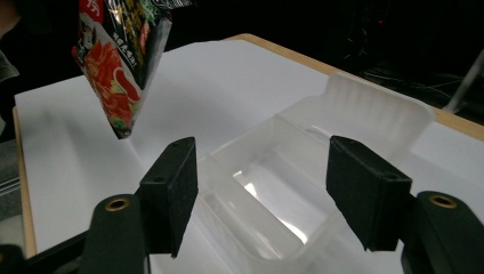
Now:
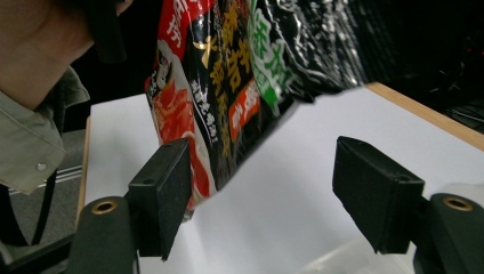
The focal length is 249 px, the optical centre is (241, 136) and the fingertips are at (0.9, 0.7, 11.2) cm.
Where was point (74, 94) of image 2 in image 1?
[4, 70]
